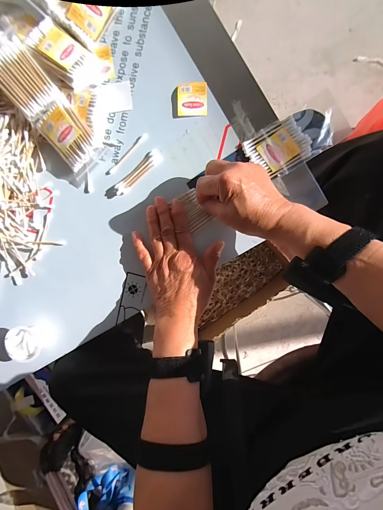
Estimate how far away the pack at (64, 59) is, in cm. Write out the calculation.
Endpoints: (33, 28), (98, 85)
Real span ≈ 11.4 cm
Span in pixels = √((98 − 33)² + (85 − 28)²) = 86 px
Focal length ≈ 260 px
Distance from the camera = focal length × real span ÷ span in pixels = 260 × 11.4 ÷ 86 = 34.5 cm
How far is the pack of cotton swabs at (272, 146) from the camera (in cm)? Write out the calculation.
Endpoints: (250, 162), (303, 134)
Real span ≈ 8.1 cm
Span in pixels = √((303 − 250)² + (162 − 134)²) = 60 px
Distance from the camera = focal length × real span ÷ span in pixels = 260 × 8.1 ÷ 60 = 35.1 cm
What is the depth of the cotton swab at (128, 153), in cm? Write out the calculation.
Endpoints: (146, 133), (106, 175)
Real span ≈ 8.2 cm
Span in pixels = √((146 − 106)² + (175 − 133)²) = 58 px
Distance from the camera = focal length × real span ÷ span in pixels = 260 × 8.2 ÷ 58 = 36.8 cm
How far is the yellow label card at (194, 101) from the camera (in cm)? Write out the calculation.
Endpoints: (192, 82), (192, 117)
Real span ≈ 4.7 cm
Span in pixels = 117 − 82 = 35 px
Distance from the camera = focal length × real span ÷ span in pixels = 260 × 4.7 ÷ 35 = 34.9 cm
